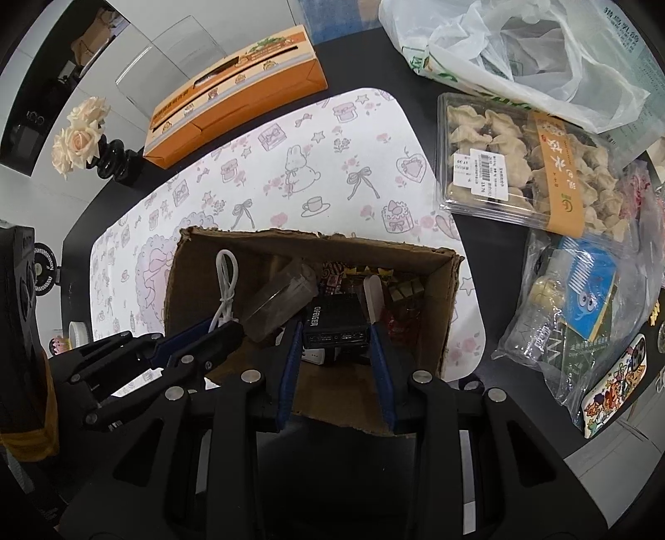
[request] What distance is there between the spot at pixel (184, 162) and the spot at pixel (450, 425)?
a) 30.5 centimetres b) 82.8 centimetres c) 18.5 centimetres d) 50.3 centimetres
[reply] d)
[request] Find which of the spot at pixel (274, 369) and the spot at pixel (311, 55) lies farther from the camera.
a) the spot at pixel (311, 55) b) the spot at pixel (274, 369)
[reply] a)
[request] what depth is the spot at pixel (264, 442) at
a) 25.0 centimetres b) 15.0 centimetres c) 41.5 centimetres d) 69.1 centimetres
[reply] a)
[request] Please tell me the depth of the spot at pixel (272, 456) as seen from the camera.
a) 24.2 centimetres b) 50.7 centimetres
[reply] a)
